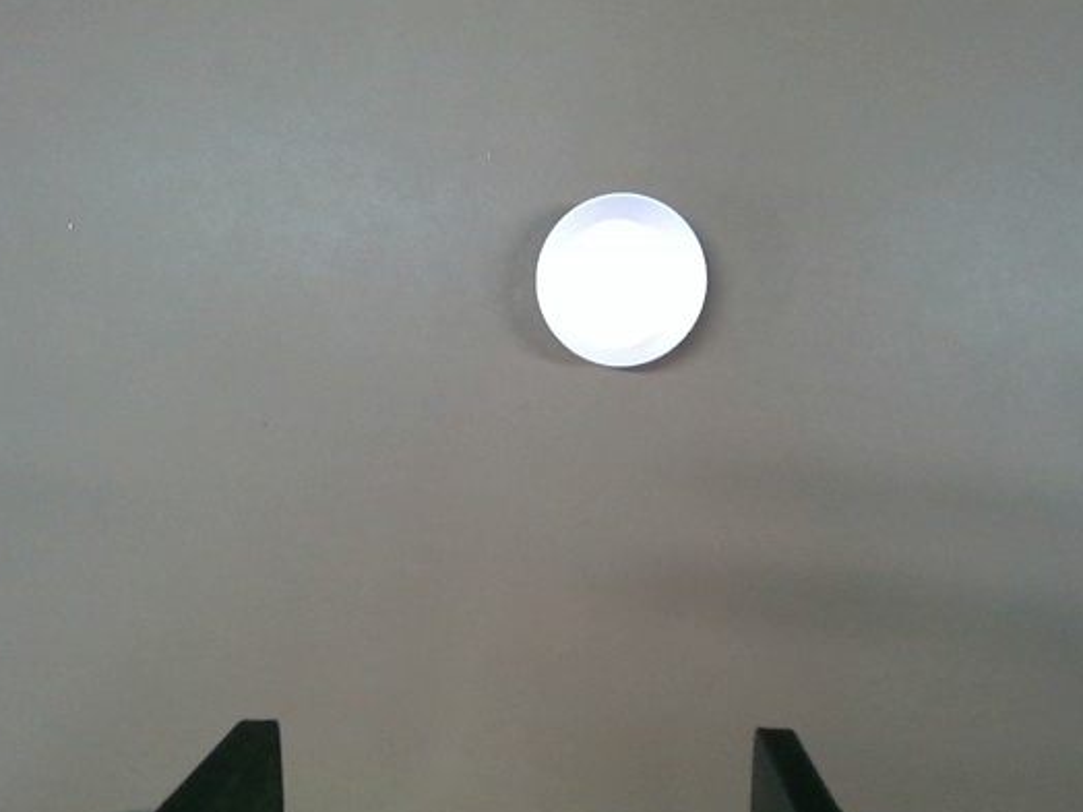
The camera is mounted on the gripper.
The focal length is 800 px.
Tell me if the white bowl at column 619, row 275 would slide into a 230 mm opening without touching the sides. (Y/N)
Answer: Y
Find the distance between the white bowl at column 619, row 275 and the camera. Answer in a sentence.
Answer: The depth is 595 mm.
